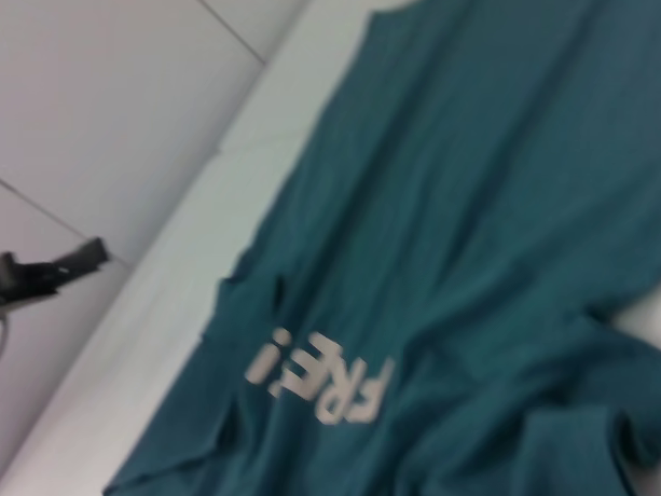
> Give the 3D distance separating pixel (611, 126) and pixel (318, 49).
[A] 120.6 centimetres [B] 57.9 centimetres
B
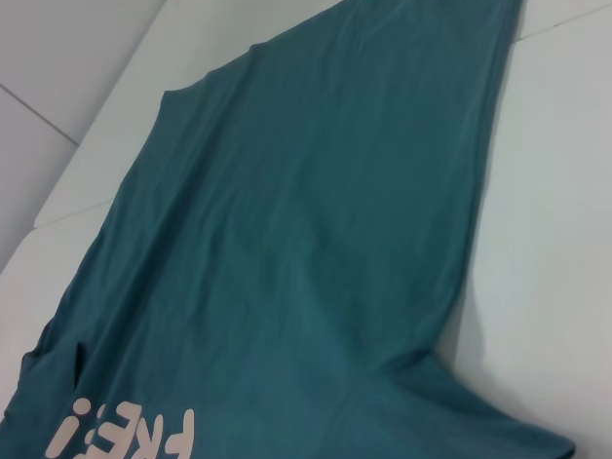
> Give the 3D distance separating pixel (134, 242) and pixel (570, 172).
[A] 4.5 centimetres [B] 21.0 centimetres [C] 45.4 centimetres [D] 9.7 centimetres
C
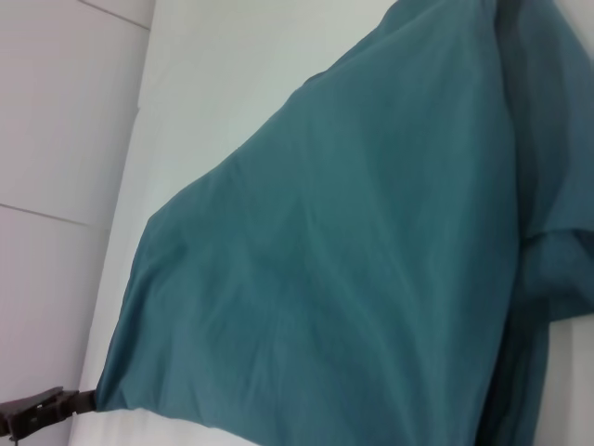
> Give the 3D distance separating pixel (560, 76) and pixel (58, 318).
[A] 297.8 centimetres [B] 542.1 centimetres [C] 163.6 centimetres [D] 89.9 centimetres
D
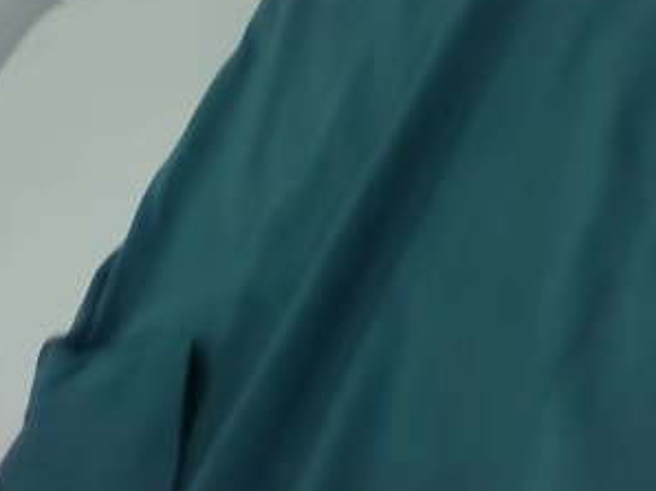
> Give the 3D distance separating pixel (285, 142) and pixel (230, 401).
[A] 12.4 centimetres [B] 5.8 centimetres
A
